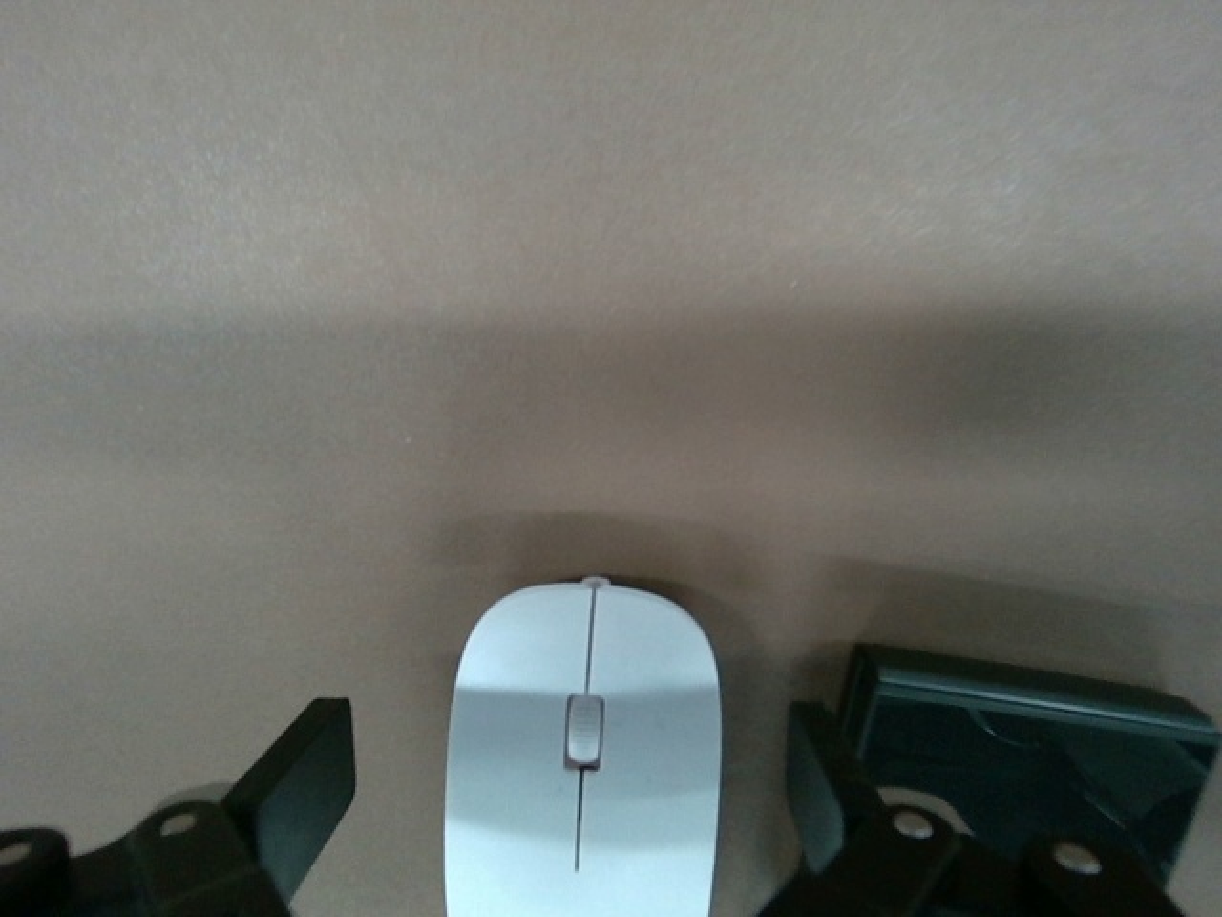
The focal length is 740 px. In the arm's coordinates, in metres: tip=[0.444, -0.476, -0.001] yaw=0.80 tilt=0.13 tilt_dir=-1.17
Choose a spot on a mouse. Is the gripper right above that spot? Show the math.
Mouse: at (587, 747)
Going straight down, the gripper lands at: (570, 746)
Offset right in the picture ≈ 0.005 m
Offset up in the picture ≈ 0.011 m
Picture right, in the arm's axes = (cos(yaw), sin(yaw)) = (cos(0.80), sin(0.80)) = (0.697, 0.717)
Picture up, in the arm's axes = (-sin(yaw), cos(yaw)) = (-0.717, 0.697)
Move = offset right × picture right + offset up × picture up = 0.005 × (0.697, 0.717) + 0.011 × (-0.717, 0.697) = (-0.004, 0.011) m
Goal = tip + move = (0.444, -0.476) + (-0.004, 0.011) = (0.440, -0.465) m
Distance to move = √((-0.004)² + 0.011²) = 0.012 m
Lined up (within 0.02 m)? 0.012 < 0.02, so yes
